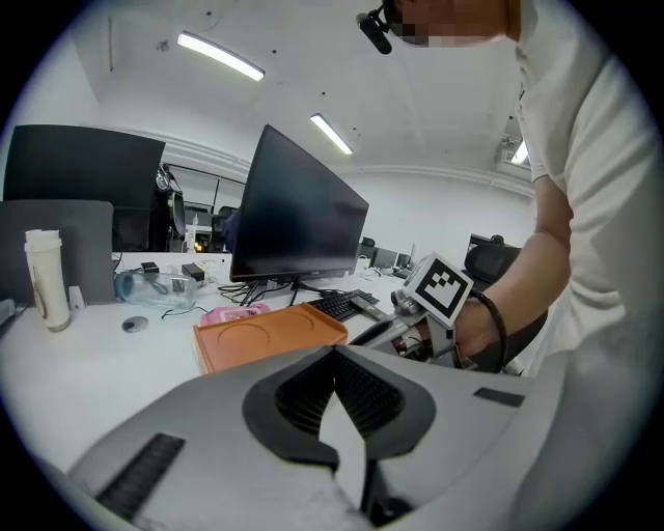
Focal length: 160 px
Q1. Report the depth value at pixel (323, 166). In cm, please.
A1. 45.4 cm.

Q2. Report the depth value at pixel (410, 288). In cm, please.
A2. 16.2 cm.

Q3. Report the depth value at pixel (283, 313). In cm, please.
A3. 33.7 cm.

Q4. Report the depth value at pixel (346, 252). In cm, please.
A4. 75.1 cm.

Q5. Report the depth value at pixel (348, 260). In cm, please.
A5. 79.7 cm.

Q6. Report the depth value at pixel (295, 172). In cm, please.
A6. 38.1 cm.

